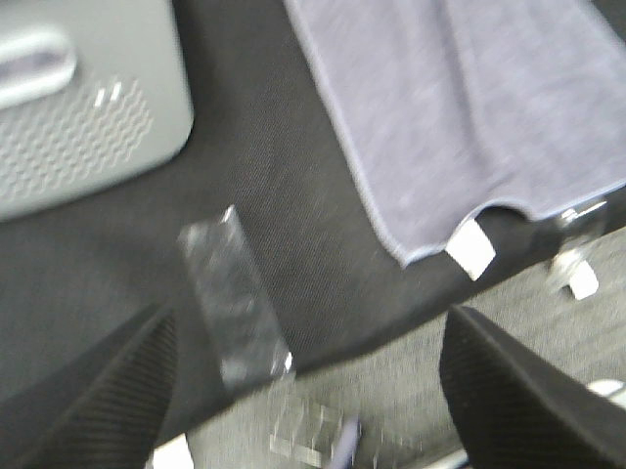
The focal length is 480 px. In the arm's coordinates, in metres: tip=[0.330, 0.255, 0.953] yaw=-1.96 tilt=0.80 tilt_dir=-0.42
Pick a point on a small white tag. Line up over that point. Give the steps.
Small white tag: at (470, 248)
Where the gripper would land: (285, 431)
Error right in the image ≈ 0.135 m
Error up in the image ≈ 0.113 m
Image right, in the arm's axes = (cos(yaw), sin(yaw)) = (cos(-1.96), sin(-1.96)) = (-0.379, -0.925)
Image up, in the arm's axes = (-sin(yaw), cos(yaw)) = (0.925, -0.379)
Move = error right * image right + error up * image up = 0.135 * (-0.379, -0.925) + 0.113 * (0.925, -0.379) = (0.053, -0.168) m
Goal = tip + move = (0.330, 0.255) + (0.053, -0.168) = (0.383, 0.087) m
Distance to move = sqrt(0.053^2 + (-0.168)^2) = 0.176 m
Lined up already (within 0.02 m)? 0.176 >= 0.02, so no
